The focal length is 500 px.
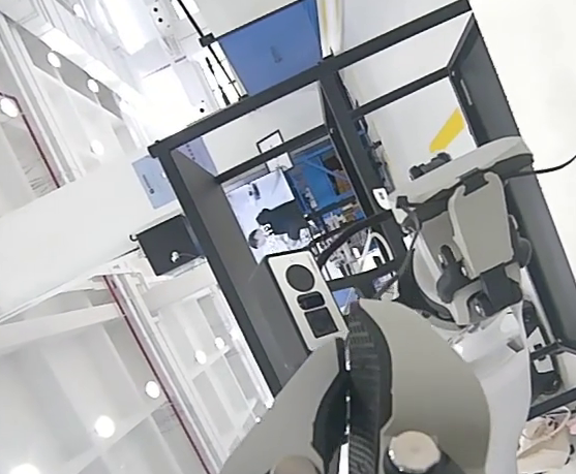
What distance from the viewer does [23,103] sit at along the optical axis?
447.8 centimetres

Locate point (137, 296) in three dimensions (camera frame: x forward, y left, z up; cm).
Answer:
(463.7, 137.5, -59.8)

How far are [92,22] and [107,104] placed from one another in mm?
817

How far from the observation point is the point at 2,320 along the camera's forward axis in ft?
10.56

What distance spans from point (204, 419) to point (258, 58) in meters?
3.57

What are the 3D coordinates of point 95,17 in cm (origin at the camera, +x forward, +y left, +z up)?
(549.2, 192.6, 214.1)

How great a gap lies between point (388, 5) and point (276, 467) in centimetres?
364.6

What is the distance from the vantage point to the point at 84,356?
3885 millimetres

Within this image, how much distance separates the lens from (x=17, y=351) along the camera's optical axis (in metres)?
3.33

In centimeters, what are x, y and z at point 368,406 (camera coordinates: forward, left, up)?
(10.1, -1.6, -3.7)

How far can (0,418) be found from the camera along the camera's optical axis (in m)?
2.90

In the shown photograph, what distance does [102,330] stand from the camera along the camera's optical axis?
428.0cm

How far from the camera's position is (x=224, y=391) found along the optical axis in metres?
5.35

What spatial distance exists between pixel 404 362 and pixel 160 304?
197.21 inches

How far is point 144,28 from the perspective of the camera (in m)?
5.53

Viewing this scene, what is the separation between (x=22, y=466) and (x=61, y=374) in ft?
2.67

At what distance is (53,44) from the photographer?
5.08 metres
